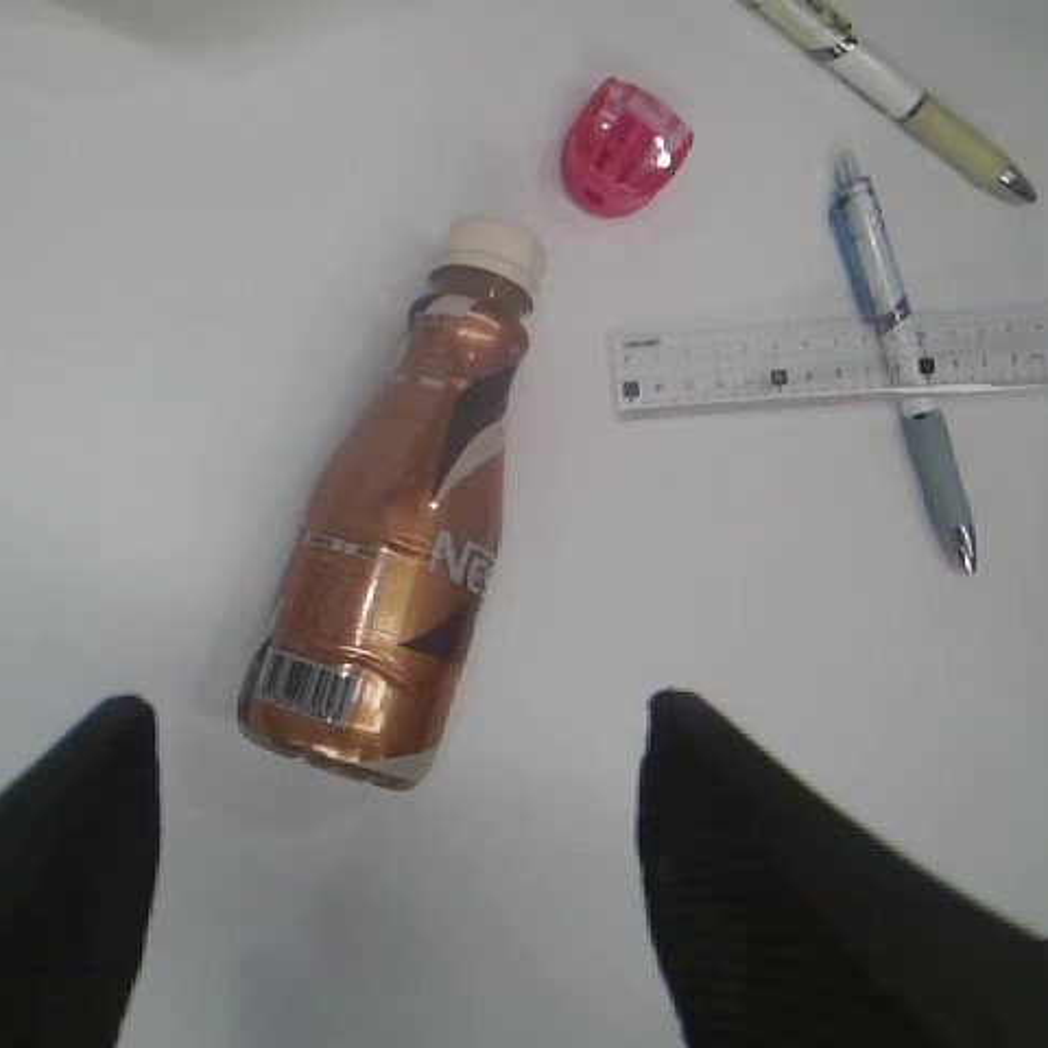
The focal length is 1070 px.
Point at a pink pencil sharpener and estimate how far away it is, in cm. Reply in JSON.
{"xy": [625, 147], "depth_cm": 35.0}
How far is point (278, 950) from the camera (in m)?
0.32
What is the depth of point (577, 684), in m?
0.34
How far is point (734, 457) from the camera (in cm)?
35.9
